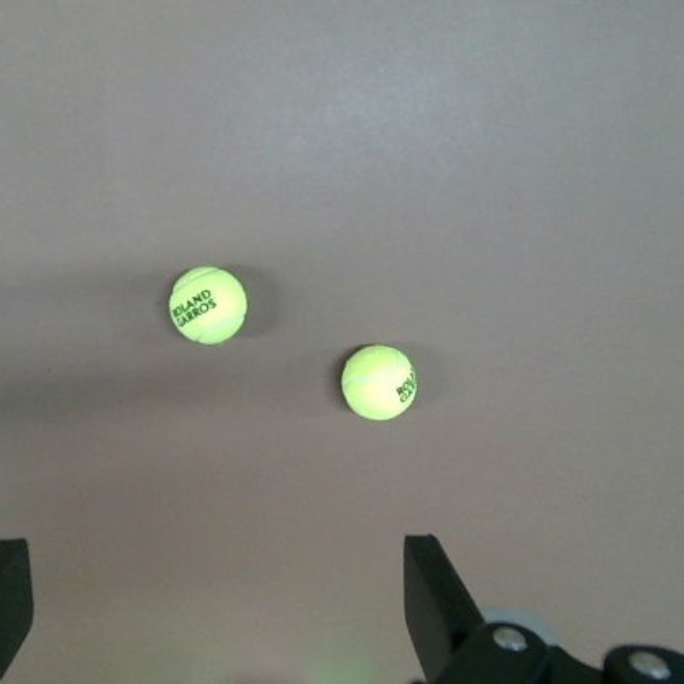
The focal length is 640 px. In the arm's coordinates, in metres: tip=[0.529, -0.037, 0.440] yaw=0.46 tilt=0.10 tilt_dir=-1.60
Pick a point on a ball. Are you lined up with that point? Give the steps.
Ball: pixel (207, 302)
Spot straight below the gripper: (266, 282)
Offset right in the picture ≈ -0.050 m
Offset up in the picture ≈ -0.009 m
Picture right, in the arm's axes = (cos(yaw), sin(yaw)) = (cos(0.46), sin(0.46)) = (0.896, 0.444)
Picture up, in the arm's axes = (-sin(yaw), cos(yaw)) = (-0.444, 0.896)
Move = offset right × picture right + offset up × picture up = -0.050 × (0.896, 0.444) + (-0.009) × (-0.444, 0.896) = (-0.041, -0.030) m
Goal = tip + move = (0.529, -0.037) + (-0.041, -0.030) = (0.488, -0.067) m
Length of the move = √((-0.041)² + (-0.030)²) = 0.051 m
Lined up (within 0.02 m)? 0.051 ≥ 0.02, so no
